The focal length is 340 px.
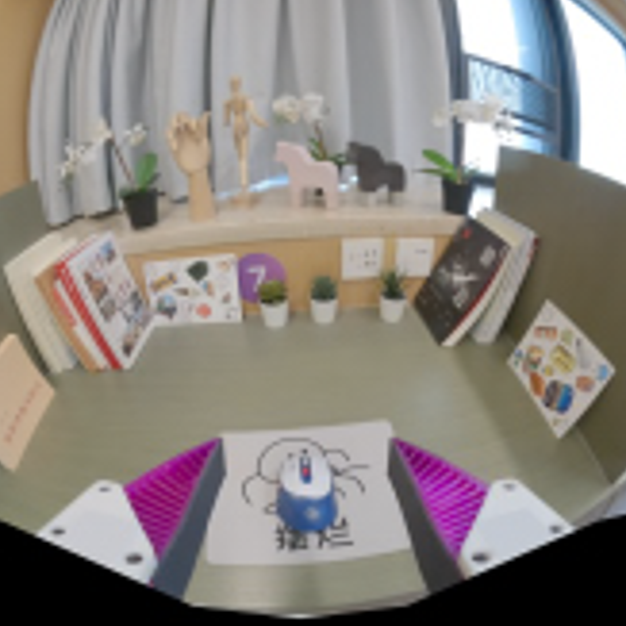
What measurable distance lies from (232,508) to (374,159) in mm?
697

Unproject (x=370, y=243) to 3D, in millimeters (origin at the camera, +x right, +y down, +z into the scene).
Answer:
(121, -144, 685)

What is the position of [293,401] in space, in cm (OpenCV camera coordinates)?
(-3.0, 14.1, 52.4)

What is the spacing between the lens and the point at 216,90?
77.2cm

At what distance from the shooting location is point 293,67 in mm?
812

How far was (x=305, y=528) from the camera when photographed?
0.323 meters

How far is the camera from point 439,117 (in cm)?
62.6

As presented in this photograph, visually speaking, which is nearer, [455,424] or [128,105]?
[455,424]

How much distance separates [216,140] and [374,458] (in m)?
0.878

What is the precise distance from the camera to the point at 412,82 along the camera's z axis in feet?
2.719

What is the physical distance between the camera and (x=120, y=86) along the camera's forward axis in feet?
2.233

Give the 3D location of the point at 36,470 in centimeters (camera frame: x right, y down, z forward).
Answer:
(-44.6, 25.8, 35.1)

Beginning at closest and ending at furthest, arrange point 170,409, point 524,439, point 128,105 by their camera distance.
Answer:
point 524,439, point 170,409, point 128,105

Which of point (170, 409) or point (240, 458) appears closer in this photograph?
point (240, 458)

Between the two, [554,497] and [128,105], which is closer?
[554,497]

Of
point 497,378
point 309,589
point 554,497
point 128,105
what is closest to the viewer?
point 309,589

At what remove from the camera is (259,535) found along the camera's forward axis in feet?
1.077

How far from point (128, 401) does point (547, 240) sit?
0.806m

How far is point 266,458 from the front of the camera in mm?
429

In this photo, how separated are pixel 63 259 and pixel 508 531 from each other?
2.214 feet

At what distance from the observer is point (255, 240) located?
66.8 cm

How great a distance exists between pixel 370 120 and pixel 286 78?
295 millimetres

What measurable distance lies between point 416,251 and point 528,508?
2.228 ft
